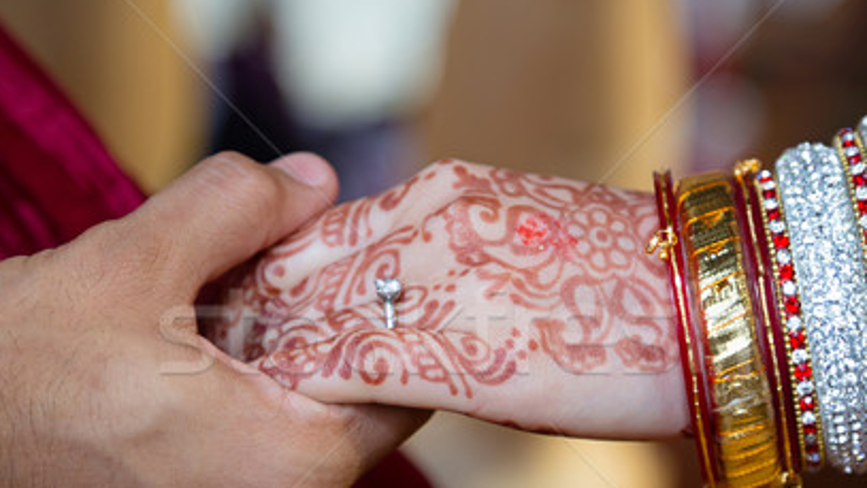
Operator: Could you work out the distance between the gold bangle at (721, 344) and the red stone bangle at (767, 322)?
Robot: 0.4in.
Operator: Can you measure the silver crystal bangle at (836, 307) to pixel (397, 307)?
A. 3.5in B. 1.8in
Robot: A.
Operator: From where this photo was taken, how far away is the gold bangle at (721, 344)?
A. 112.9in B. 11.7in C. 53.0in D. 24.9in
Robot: B.
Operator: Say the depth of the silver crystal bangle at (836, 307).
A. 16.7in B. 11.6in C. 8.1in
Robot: B.
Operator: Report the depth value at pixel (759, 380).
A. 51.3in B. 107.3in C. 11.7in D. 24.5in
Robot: C.
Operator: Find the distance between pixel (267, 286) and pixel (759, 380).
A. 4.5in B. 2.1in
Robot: A.
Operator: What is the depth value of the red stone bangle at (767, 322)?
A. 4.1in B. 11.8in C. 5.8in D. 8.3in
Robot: B.
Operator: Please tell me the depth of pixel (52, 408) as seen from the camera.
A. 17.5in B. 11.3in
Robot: B.
